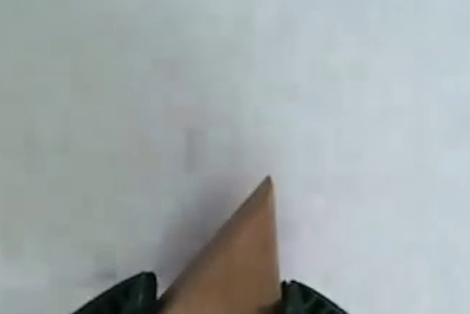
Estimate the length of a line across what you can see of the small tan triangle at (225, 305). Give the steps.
Physical span ≈ 2.0 cm
Endpoints: (163, 310), (275, 302)
Span in the image = √((275 − 163)² + (310 − 302)²) = 112 px
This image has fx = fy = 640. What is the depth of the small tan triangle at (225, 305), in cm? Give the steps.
Depth = focal length × physical span / span in the image = 640 × 2.0 / 112 = 11.4 cm
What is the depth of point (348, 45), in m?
0.111
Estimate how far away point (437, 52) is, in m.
0.111
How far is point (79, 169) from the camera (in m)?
0.118
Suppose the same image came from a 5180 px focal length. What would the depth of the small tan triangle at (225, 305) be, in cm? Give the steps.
Depth = focal length × physical span / span in the image = 5180 × 2.0 / 112 = 92.5 cm
